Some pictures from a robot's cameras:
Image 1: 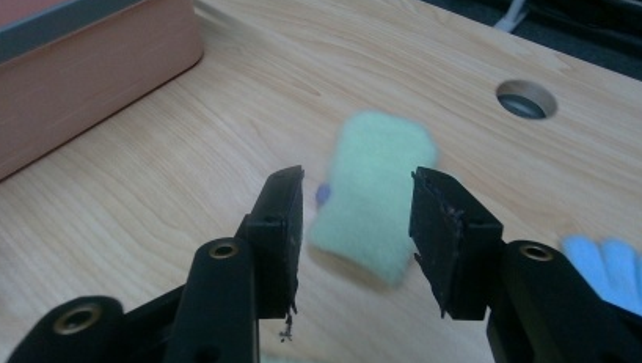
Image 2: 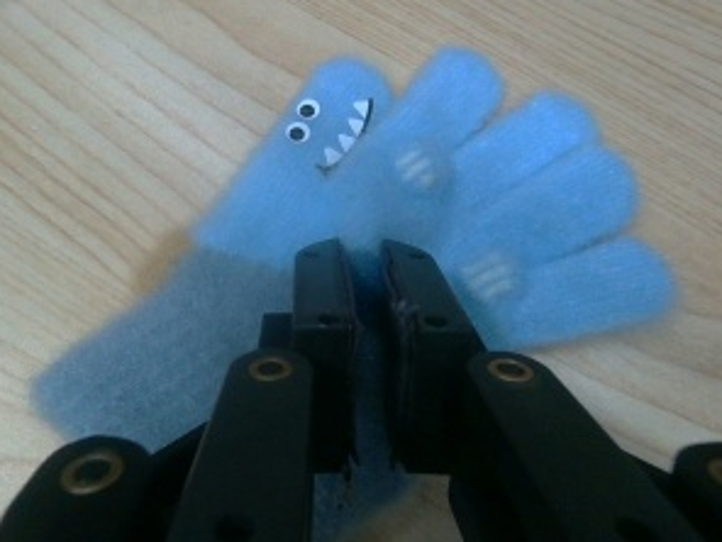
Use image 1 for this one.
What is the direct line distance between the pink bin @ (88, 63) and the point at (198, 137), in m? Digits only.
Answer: 0.086
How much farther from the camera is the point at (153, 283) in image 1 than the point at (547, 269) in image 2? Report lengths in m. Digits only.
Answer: 0.095
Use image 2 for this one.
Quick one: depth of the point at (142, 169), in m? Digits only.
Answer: 0.121
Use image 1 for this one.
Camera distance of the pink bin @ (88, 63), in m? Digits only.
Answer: 0.234
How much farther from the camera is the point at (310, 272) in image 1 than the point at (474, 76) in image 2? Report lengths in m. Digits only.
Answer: 0.063
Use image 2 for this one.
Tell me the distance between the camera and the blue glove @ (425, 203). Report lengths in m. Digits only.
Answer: 0.107
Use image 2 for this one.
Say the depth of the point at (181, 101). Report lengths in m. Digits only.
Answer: 0.128
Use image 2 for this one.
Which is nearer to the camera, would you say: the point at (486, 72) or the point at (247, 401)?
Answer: point at (247, 401)
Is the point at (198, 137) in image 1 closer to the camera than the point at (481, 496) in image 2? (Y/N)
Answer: N.
